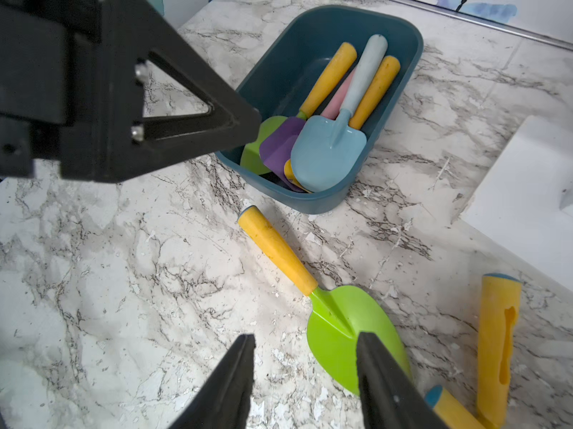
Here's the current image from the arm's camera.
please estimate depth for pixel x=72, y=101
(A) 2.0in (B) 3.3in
B

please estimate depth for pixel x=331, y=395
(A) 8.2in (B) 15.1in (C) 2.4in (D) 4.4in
A

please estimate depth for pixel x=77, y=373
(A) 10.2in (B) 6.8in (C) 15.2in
A

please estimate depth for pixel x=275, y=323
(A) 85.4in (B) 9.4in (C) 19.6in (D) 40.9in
B

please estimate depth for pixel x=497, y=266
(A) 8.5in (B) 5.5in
A

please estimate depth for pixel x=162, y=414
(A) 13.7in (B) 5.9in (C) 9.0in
C

